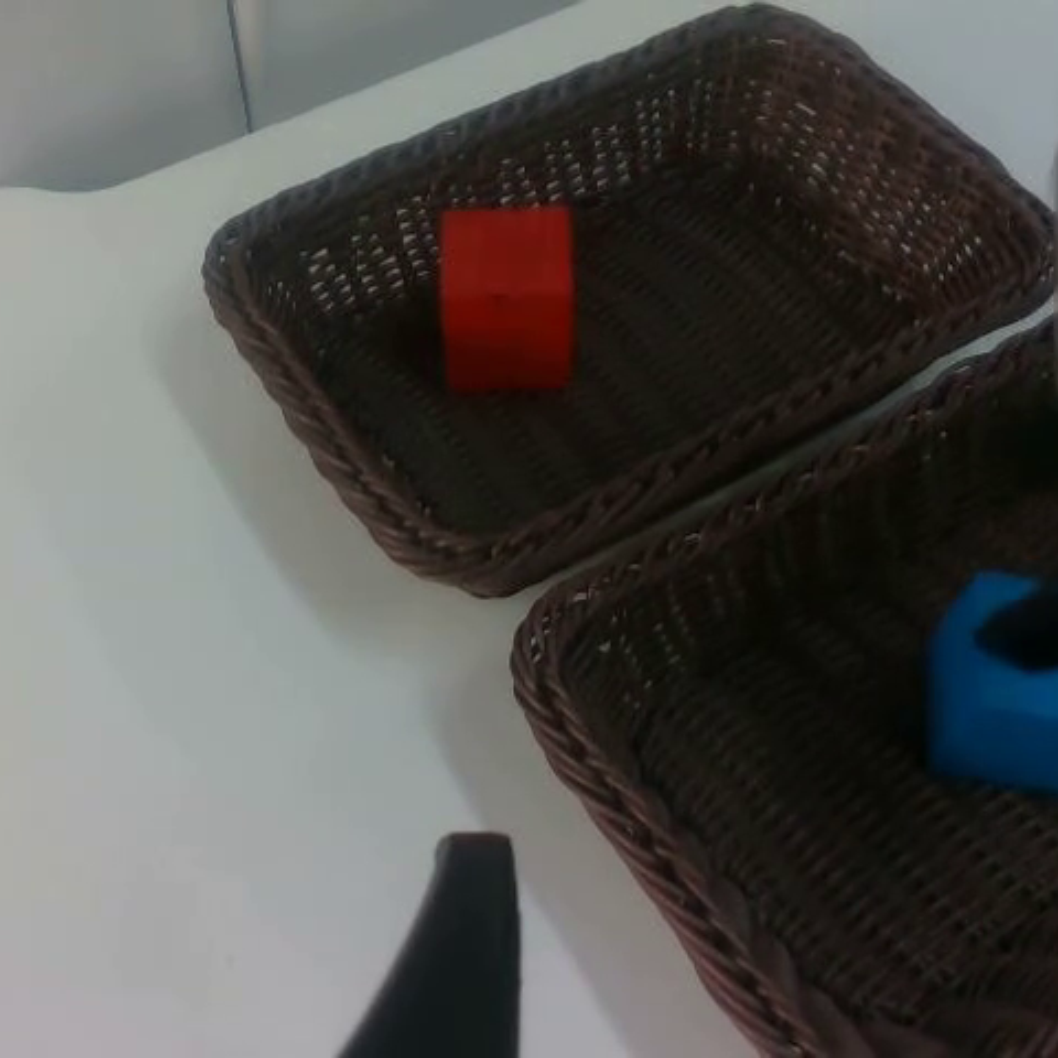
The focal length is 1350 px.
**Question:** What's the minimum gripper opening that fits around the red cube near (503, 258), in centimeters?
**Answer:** Something like 4.8 cm.

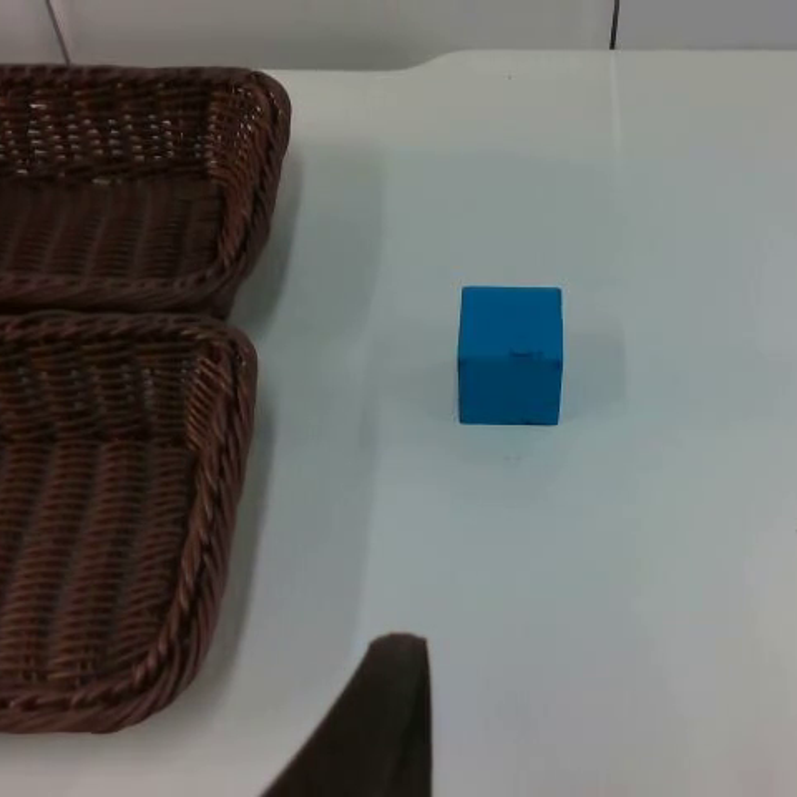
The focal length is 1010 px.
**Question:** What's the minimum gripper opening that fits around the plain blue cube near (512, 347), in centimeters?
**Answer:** Something like 4.7 cm.

